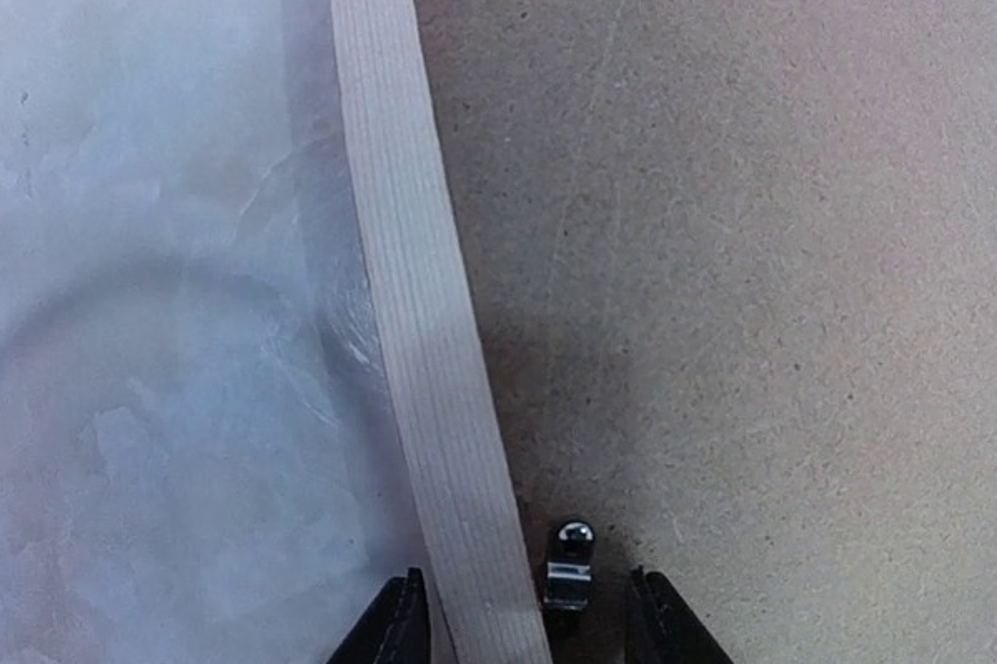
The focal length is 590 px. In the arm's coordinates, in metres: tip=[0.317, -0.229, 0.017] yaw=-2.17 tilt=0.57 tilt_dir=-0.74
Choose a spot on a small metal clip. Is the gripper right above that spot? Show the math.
Small metal clip: pixel (568, 563)
Going straight down, the gripper lands at: (523, 597)
Offset right in the image ≈ 0.009 m
Offset up in the image ≈ 0.005 m
Image right, in the arm's axes = (cos(yaw), sin(yaw)) = (cos(-2.17), sin(-2.17)) = (-0.564, -0.826)
Image up, in the arm's axes = (-sin(yaw), cos(yaw)) = (0.826, -0.564)
Move = offset right × image right + offset up × image up = 0.009 × (-0.564, -0.826) + 0.005 × (0.826, -0.564) = (-0.001, -0.010) m
Goal = tip + move = (0.317, -0.229) + (-0.001, -0.010) = (0.316, -0.239) m
Length of the move = √((-0.001)² + (-0.010)²) = 0.010 m
Lined up (within 0.02 m)? 0.010 < 0.02, so yes
